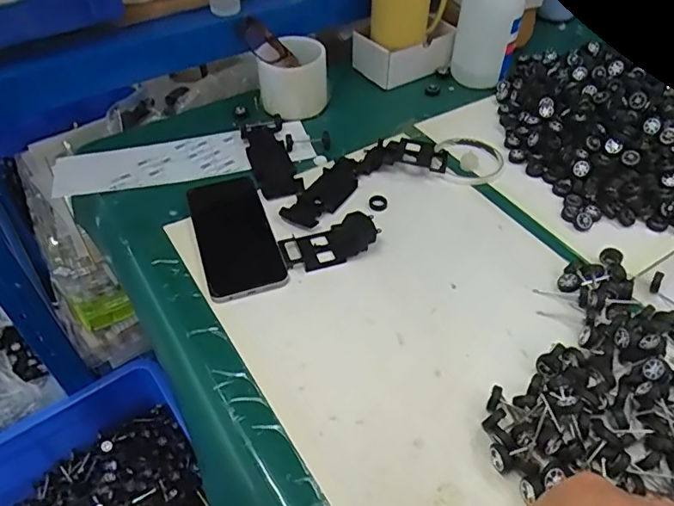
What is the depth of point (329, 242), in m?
0.516
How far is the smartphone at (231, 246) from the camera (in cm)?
53.9
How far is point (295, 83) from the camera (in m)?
0.630
